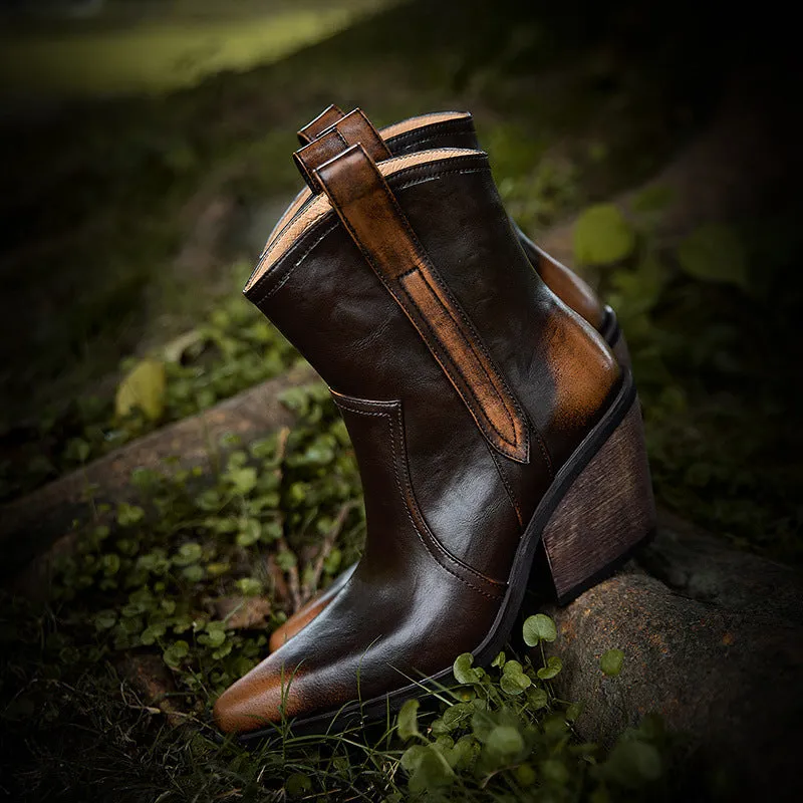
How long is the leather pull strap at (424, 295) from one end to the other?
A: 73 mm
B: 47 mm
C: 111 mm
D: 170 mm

D

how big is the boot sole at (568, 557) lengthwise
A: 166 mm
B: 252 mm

B

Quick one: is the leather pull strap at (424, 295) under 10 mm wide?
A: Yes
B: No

B

